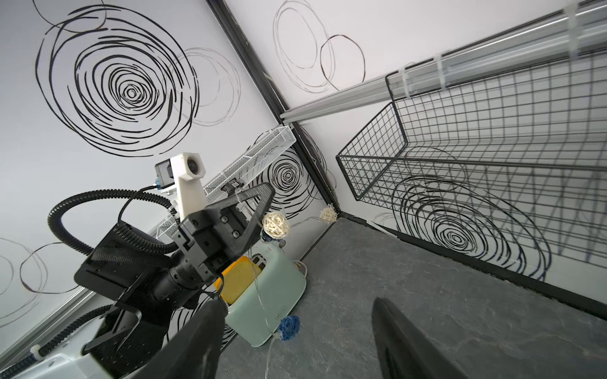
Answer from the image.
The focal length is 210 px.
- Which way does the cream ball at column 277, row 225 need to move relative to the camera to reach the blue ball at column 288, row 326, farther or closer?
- farther
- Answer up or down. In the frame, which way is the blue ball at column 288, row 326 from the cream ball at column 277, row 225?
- down
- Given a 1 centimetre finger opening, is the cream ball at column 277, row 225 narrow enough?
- no
